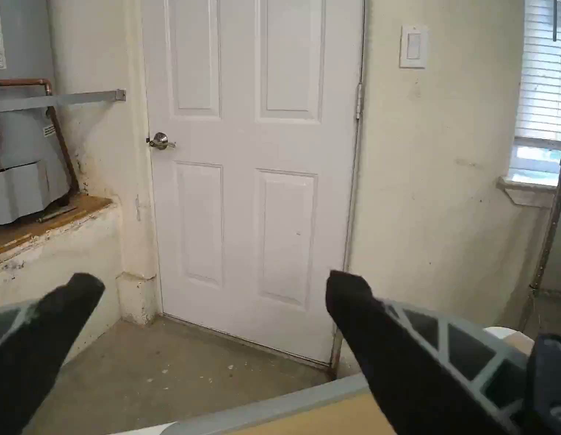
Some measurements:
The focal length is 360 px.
Looking at this photo, what's the depth of the point at 25,34? Answer: About 1047 mm
Give me the range from the camera to the point at 267,64. Answer: About 1147 mm
Is the point at 497,253 more in the foreground than the point at 141,56? True or false? Answer: True
Tell me the distance between the point at 141,56 and the point at 338,133. Answer: About 805 mm
Find the depth of the point at 54,17. Answer: About 1270 mm
How much distance lies between the point at 54,17 and the point at 25,34, point to point? Answer: About 305 mm
